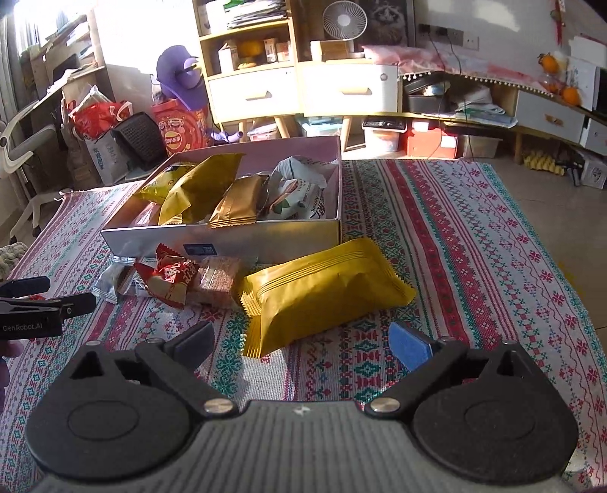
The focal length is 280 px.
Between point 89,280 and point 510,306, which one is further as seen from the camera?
point 89,280

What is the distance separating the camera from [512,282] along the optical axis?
0.199m

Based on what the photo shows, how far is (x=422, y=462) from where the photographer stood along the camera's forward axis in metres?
0.038

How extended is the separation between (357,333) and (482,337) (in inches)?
3.68

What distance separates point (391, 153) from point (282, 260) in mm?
1045

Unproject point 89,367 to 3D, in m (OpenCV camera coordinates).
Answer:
(-0.066, 0.034, 0.065)

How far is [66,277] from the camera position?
270 mm

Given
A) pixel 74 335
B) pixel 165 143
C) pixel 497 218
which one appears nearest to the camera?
pixel 74 335

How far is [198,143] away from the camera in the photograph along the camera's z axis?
1.232m

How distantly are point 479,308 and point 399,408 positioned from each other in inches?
6.98

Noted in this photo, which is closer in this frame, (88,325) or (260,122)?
(88,325)

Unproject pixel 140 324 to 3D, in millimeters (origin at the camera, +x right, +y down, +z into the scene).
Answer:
(-138, 57, 210)

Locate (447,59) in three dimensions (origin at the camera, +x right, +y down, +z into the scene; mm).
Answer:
(570, -776, 788)

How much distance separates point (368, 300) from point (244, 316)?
0.093m

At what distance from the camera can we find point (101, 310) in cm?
23.0

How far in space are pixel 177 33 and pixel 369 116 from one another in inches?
41.37

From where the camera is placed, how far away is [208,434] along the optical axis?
0.046m

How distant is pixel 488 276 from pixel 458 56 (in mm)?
1107

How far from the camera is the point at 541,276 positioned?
7.76 inches

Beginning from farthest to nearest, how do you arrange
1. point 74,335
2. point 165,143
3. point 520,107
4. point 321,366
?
point 165,143 > point 520,107 > point 74,335 > point 321,366

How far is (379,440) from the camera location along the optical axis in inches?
1.77

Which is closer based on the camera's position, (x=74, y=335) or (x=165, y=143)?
(x=74, y=335)

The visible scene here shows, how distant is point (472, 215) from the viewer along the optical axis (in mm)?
272
